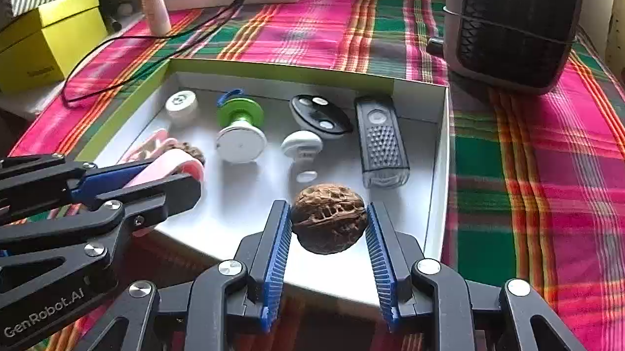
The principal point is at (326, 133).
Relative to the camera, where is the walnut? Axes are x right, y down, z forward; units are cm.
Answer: (0.2, 3.2, 10.5)
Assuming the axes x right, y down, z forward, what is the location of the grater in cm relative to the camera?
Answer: (3.3, 0.6, 17.6)
